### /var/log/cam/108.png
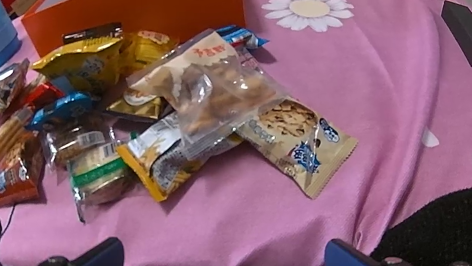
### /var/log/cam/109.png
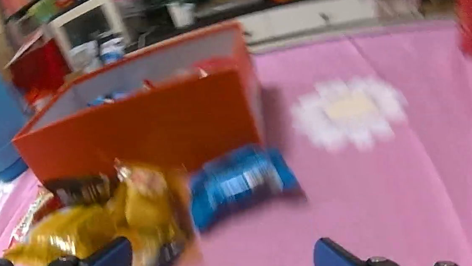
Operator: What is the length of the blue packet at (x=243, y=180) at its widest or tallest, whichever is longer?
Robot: 0.088 meters
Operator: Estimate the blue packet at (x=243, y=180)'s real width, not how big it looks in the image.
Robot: 0.051 meters
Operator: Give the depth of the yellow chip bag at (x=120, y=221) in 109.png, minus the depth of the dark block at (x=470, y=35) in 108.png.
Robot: -0.052 meters
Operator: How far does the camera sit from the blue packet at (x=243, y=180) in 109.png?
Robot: 0.248 meters
